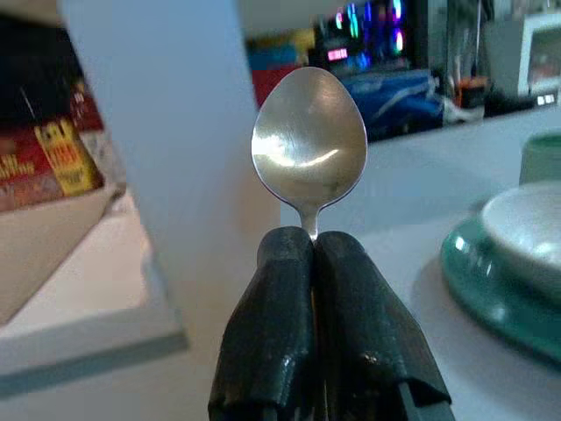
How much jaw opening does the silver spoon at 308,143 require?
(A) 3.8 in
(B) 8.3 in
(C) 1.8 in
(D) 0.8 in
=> C
